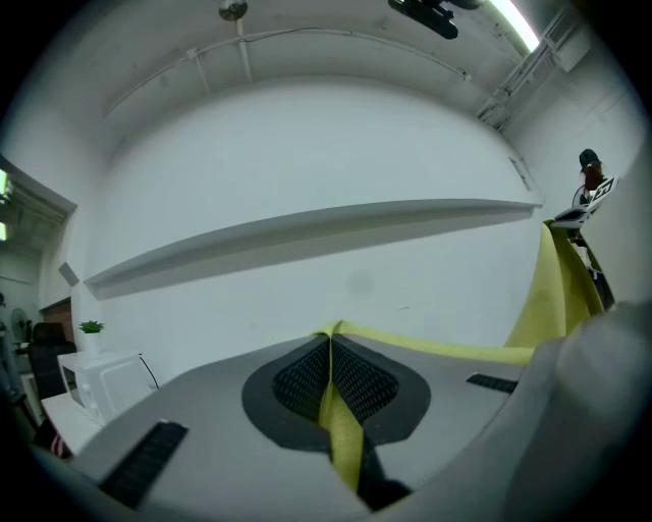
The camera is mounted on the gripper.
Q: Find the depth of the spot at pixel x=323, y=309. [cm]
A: Maybe 64.9 cm.
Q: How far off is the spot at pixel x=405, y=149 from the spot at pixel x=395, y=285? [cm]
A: Around 77.5 cm.
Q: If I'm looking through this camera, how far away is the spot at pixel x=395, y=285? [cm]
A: Close to 70.1 cm.
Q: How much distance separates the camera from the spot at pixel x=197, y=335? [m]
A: I'd estimate 0.556 m.
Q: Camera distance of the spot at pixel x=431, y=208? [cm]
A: The spot at pixel x=431, y=208 sits about 77.3 cm away.
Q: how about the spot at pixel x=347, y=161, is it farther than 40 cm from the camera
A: Yep.
